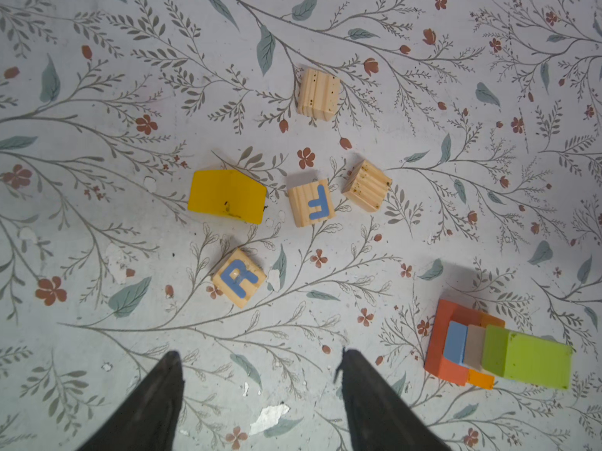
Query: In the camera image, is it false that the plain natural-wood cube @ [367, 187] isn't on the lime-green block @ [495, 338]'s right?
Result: No
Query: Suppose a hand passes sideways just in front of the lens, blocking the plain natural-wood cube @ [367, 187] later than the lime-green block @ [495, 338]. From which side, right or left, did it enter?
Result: Right
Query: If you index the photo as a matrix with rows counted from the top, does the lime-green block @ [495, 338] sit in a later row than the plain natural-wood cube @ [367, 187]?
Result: Yes
